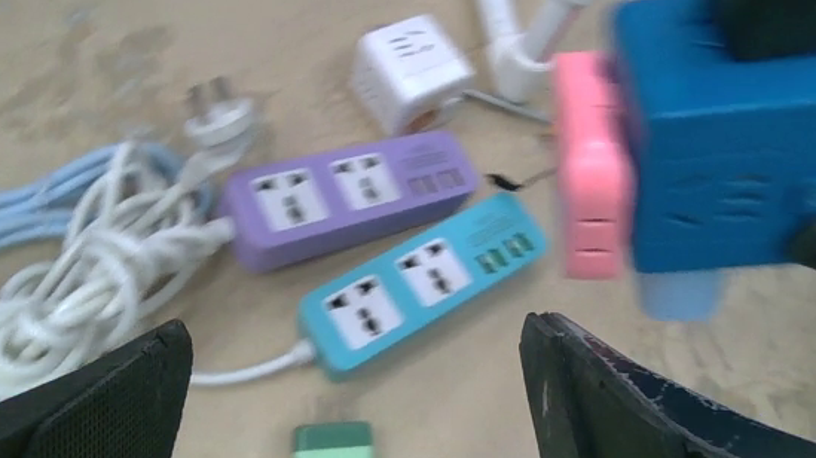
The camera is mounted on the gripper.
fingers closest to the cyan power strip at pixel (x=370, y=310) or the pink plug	The pink plug.
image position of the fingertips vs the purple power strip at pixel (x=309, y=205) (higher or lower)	Lower.
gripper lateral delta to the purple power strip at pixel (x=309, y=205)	41 millimeters to the left.
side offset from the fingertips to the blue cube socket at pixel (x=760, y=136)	95 millimeters to the right.
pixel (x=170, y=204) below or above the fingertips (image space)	Above.
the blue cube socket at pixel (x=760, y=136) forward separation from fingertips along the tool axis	36 millimeters.
